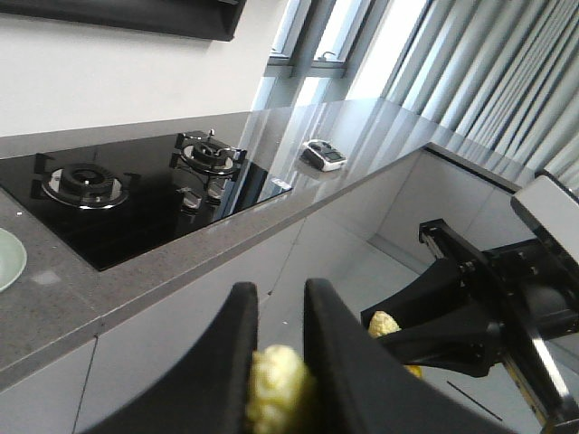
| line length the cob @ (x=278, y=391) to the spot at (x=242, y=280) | 107.0 centimeters |
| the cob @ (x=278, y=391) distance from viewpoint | 9.2 centimeters |
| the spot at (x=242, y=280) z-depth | 114.3 centimeters |
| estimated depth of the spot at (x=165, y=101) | 143.6 centimeters |
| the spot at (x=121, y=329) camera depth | 77.1 centimeters |
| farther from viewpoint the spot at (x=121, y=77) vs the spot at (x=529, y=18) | the spot at (x=529, y=18) |
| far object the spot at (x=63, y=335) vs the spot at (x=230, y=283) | the spot at (x=230, y=283) |
